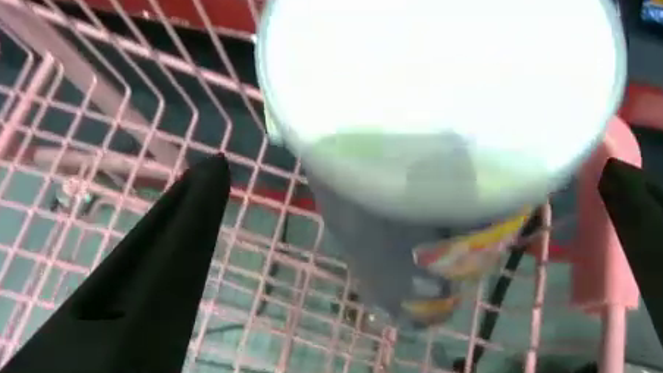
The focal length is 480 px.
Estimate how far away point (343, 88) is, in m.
0.09
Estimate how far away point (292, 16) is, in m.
0.09
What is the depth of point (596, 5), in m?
0.09
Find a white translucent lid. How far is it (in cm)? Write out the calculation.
Position in the image: (443, 56)
Edges: (258, 72), (625, 72)
Size in pixels = 625 - 258 = 367 px
True size ≈ 6.9 cm
Depth = focal length · true size / size in pixels = 480 · 6.9 / 367 = 9.0 cm
